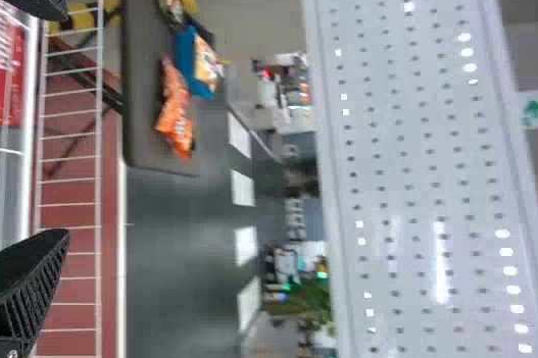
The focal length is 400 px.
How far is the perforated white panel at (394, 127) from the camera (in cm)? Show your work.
Physical size ≈ 19.0 cm
Edge pixels: (318, 135), (520, 115)
Size in the image = √((520 - 318)² + (135 - 115)²) = 203 px
Distance from the camera = focal length × physical size / size in the image = 400 × 19.0 / 203 = 37.4 cm
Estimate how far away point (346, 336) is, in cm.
36.8
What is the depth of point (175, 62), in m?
1.609
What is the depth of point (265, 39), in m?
2.252
